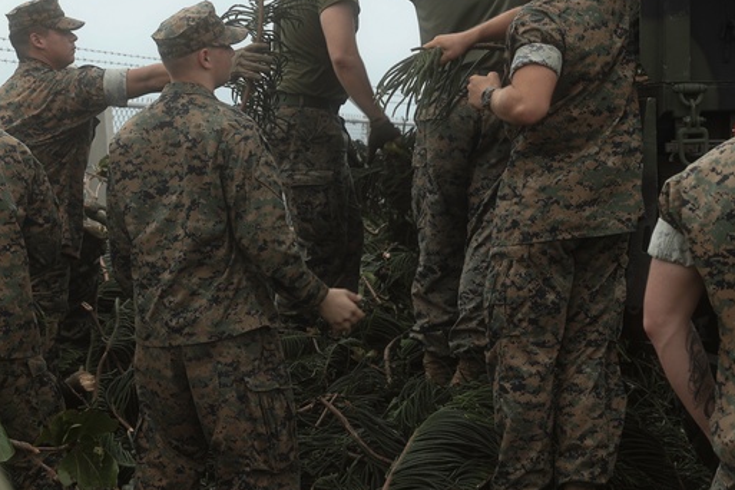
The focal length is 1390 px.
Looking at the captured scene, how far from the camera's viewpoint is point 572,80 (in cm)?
473

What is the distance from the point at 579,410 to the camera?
190 inches

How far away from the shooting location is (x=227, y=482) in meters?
4.72

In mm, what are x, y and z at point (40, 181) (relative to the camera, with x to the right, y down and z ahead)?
(-1173, -229, 4962)

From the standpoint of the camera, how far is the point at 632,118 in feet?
15.9

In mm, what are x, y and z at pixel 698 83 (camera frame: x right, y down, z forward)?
(1100, -536, 4648)

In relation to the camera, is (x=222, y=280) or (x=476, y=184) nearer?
(x=222, y=280)

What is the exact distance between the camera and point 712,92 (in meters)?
4.65

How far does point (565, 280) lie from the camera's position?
4.86 meters

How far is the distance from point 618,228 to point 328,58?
2091 millimetres

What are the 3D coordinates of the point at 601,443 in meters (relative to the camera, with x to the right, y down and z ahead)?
(0.80, 0.68, 4.83)

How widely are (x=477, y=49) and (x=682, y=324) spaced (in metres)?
2.35

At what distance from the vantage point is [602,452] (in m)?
4.82

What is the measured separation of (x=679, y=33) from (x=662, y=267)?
5.35 feet

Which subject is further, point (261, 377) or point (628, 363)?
point (628, 363)

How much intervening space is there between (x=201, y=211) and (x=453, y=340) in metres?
1.44

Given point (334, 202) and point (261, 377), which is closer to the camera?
point (261, 377)

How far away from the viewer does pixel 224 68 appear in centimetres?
486

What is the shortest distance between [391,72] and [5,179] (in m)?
1.54

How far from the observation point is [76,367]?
243 inches

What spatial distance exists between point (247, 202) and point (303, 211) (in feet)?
6.11
